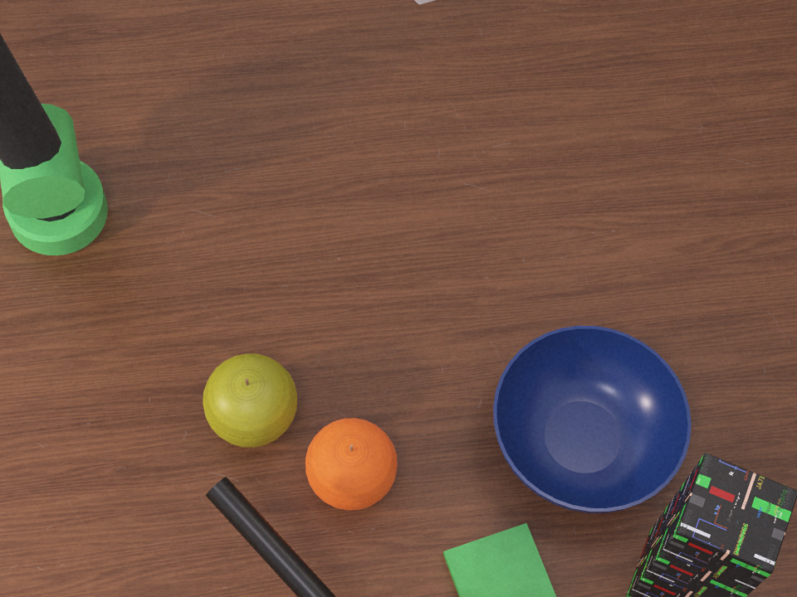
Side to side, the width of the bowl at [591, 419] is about 0.17m.
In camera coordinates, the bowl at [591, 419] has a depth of 1.24m.
